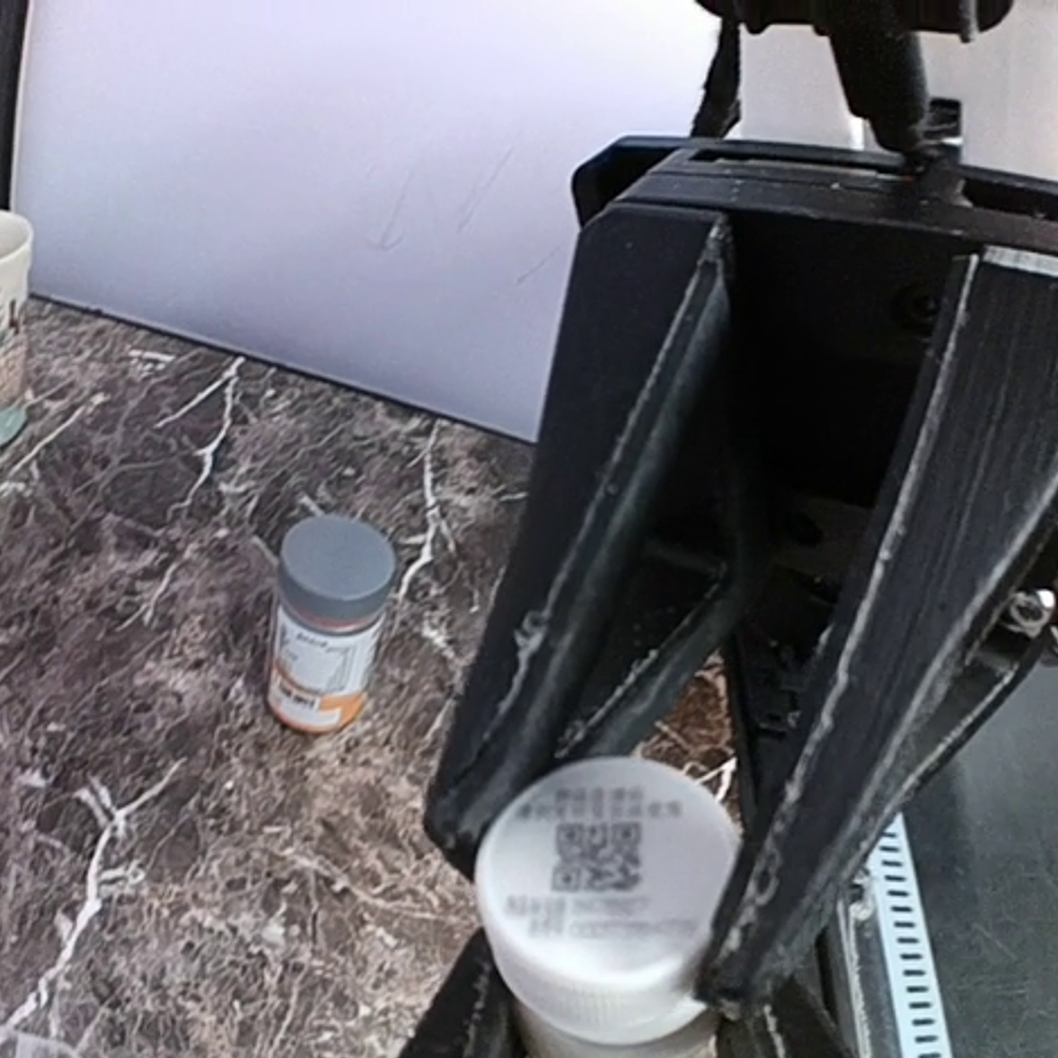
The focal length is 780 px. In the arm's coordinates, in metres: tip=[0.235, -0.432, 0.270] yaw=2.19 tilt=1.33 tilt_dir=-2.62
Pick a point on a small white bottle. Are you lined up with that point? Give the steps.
Small white bottle: at (605, 867)
Spot straight below the gripper: (622, 955)
Error right in the image ≈ -0.014 m
Error up in the image ≈ -0.004 m
Image right, in the arm's axes = (cos(yaw), sin(yaw)) = (cos(2.19), sin(2.19)) = (-0.580, 0.814)
Image up, in the arm's axes = (-sin(yaw), cos(yaw)) = (-0.814, -0.580)
Move = error right × image right + error up × image up = -0.014 × (-0.580, 0.814) + (-0.004) × (-0.814, -0.580) = (0.011, -0.009) m
Goal = tip + move = (0.235, -0.432) + (0.011, -0.009) = (0.246, -0.441) m
Length of the move = √(0.011² + (-0.009)²) = 0.014 m
Lined up (within 0.02 m)? 0.014 < 0.02, so yes
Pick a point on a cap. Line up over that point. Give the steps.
Cap: at (339, 562)
Spot straight below the gripper: (622, 955)
Error right in the image ≈ -0.070 m
Error up in the image ≈ 0.207 m
Image right, in the arm's axes = (cos(yaw), sin(yaw)) = (cos(2.19), sin(2.19)) = (-0.580, 0.814)
Image up, in the arm's axes = (-sin(yaw), cos(yaw)) = (-0.814, -0.580)
Move = error right × image right + error up × image up = -0.070 × (-0.580, 0.814) + 0.207 × (-0.814, -0.580) = (-0.128, -0.177) m
Goal = tip + move = (0.235, -0.432) + (-0.128, -0.177) = (0.107, -0.609) m
Length of the move = √((-0.128)² + (-0.177)²) = 0.218 m
Lined up to begin with (within 0.02 m)? 0.218 ≥ 0.02, so no
